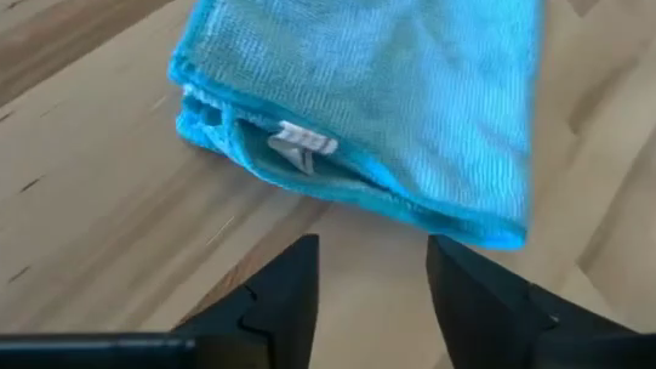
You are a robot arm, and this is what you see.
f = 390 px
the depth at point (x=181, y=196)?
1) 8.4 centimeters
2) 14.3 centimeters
2
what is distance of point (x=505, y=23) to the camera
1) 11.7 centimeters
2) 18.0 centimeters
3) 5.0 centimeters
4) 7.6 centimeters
2
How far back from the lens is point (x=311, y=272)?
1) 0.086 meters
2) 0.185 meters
1
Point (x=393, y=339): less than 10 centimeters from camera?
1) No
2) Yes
1
